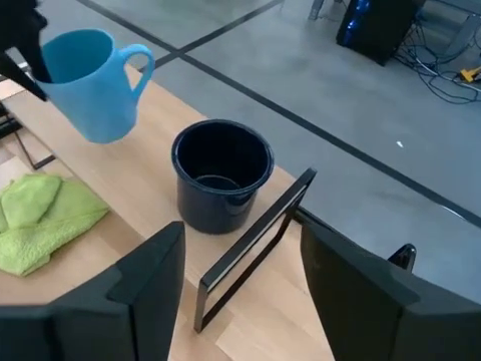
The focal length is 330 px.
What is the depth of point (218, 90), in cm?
216.3
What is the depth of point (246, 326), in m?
0.45
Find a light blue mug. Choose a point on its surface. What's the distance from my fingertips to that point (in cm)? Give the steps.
Where the fingertips would meet: pixel (251, 236), depth ~ 10.9 cm
Light blue mug: pixel (94, 82), depth ~ 30.5 cm
Forward = object depth - fingertip depth = 30.5 - 10.9 = 19.6 cm
Right of the fingertips ~ -12.8 cm
Down from the fingertips ~ -11.0 cm
Straight-line distance = sqrt(forward**2 + right**2 + down**2) = sqrt(19.6**2 + (-12.8)**2 + (-11.0)**2) = 25.9 cm
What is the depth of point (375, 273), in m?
0.07
